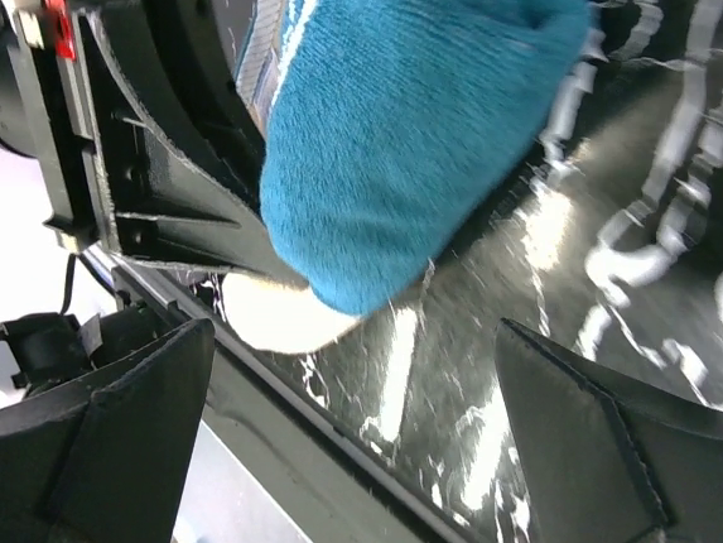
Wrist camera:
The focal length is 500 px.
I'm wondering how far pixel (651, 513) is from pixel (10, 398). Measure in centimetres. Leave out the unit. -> 47.8
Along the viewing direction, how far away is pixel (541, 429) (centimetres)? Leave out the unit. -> 11.2
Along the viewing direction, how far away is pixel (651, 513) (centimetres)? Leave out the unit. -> 7.1
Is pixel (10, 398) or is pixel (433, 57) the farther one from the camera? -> pixel (10, 398)
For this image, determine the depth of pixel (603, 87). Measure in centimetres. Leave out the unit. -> 15.4
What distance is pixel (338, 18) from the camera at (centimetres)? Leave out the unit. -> 13.0
